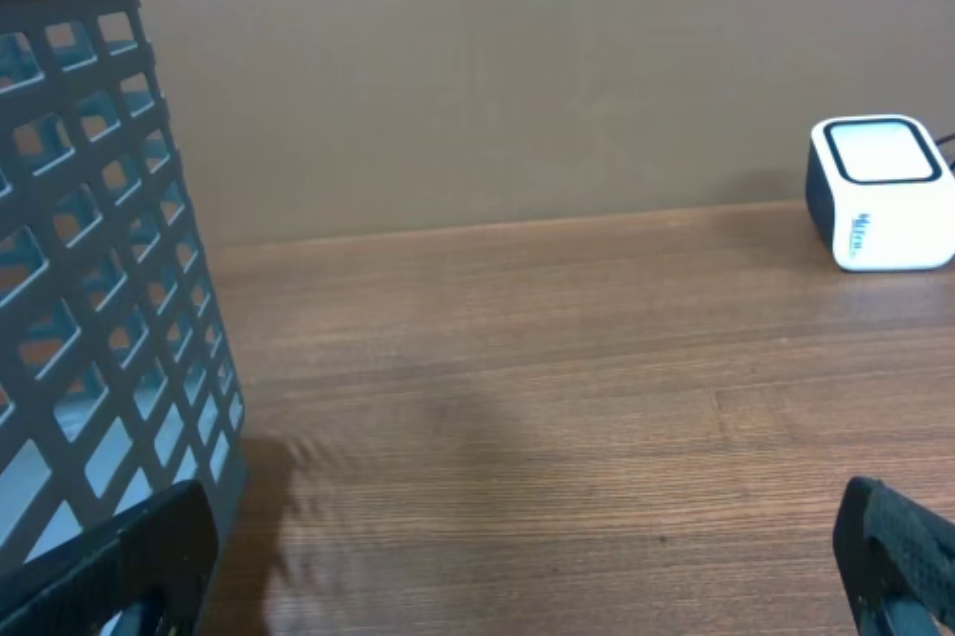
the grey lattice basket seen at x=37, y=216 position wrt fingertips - 13.7 cm left, then 1.6 cm up, then 9.3 cm forward.
